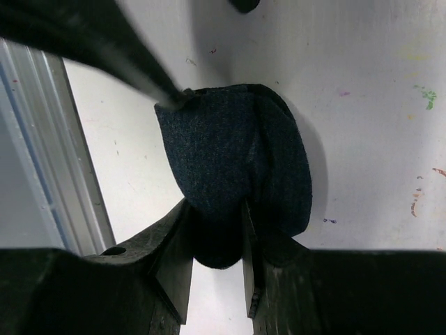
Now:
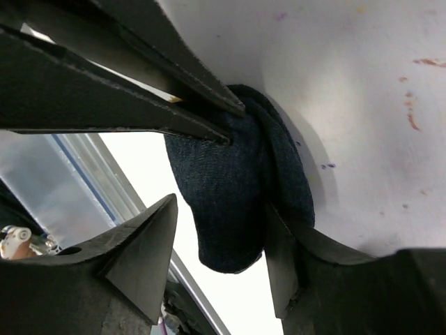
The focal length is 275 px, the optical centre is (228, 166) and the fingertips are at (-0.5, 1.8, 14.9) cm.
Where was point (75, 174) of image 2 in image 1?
[18, 141]
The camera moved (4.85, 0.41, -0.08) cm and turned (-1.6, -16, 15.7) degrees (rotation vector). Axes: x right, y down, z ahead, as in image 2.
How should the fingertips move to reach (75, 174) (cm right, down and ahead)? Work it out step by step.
Same point in image 1: (18, 141)
Lens distortion: small
With the camera's turn undone = (18, 141) rotated by (1.6, 16, -15.7) degrees = (120, 177)
Shift in x = 120 - 75 = 45 px
Pixels from centre = 120 - 228 = -108 px
Depth = (focal length * move right - pixels from centre * move ahead) / shift = (275 * 4.85 - (-108) * (-0.08)) / 45 = (1333.75 - 8.64) / 45 = 1325.11 / 45 = 29.4 cm
Right of the camera ~ -16.6 cm
Down from the camera ~ 0.9 cm
From the fingertips = (right, down, depth) - fingertips = (-16.6, 0.9, 29.4) - (-0.5, 1.8, 14.9) = (-16.1, -0.9, 14.5) cm
If I closed now, would that point be between the fingertips? no
